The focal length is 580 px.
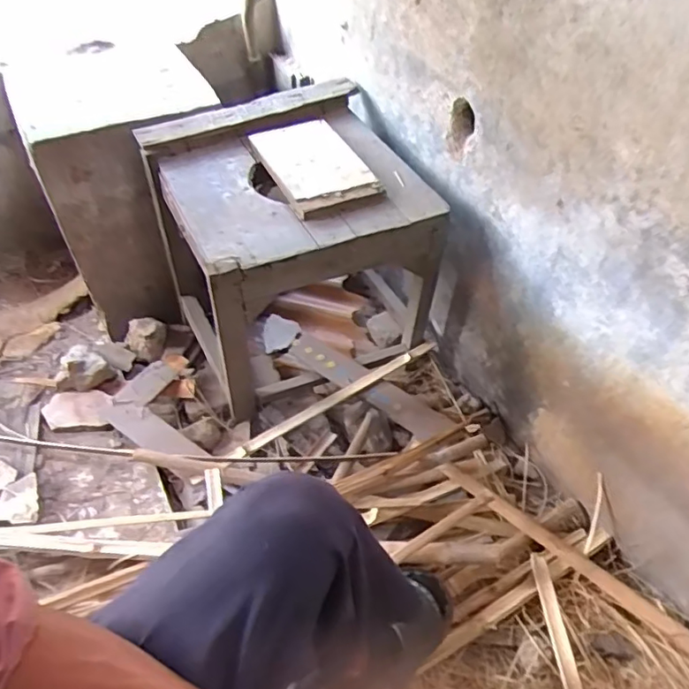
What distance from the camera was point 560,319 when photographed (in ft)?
3.049

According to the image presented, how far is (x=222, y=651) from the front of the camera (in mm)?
439

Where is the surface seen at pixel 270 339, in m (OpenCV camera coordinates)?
(-0.172, -0.011, 1.351)

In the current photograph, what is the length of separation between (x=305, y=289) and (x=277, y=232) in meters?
0.435

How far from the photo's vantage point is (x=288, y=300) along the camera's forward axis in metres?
1.383

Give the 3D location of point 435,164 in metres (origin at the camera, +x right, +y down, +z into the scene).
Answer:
(0.167, -0.331, 1.066)

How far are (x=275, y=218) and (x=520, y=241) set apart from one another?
0.404m

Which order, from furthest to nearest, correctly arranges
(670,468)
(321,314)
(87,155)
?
(321,314)
(87,155)
(670,468)

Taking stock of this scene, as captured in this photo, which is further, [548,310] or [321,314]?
[321,314]

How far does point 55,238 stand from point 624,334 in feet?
4.306

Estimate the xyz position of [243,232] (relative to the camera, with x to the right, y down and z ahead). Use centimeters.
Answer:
(-16.3, -18.0, 93.1)

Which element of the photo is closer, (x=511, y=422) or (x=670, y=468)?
(x=670, y=468)

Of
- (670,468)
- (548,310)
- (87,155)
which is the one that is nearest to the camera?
(670,468)

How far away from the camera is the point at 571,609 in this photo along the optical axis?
93.7cm

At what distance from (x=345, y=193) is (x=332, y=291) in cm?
42.5

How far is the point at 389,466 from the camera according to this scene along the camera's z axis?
976 mm

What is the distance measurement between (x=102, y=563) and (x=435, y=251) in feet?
2.470

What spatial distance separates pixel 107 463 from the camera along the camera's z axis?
1.100 m

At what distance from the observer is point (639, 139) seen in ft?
2.247

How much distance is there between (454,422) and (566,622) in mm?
390

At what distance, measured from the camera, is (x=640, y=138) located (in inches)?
26.90

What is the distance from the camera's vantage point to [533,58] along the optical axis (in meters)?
0.799

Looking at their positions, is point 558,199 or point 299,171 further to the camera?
point 299,171
